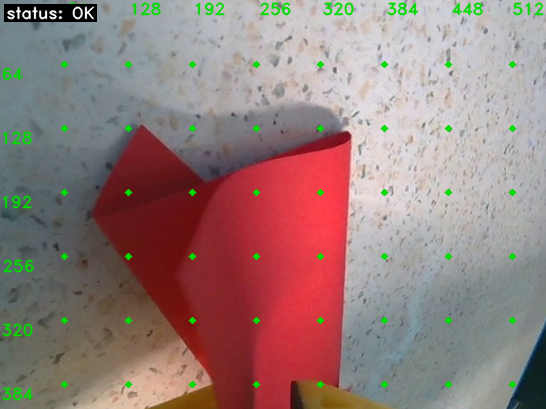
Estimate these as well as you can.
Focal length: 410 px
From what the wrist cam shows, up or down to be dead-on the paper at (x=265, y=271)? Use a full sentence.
In the wrist camera image, pointing straight at the paper at (x=265, y=271) requires the gripper to move up.
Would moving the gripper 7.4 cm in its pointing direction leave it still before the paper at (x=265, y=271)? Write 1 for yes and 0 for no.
0
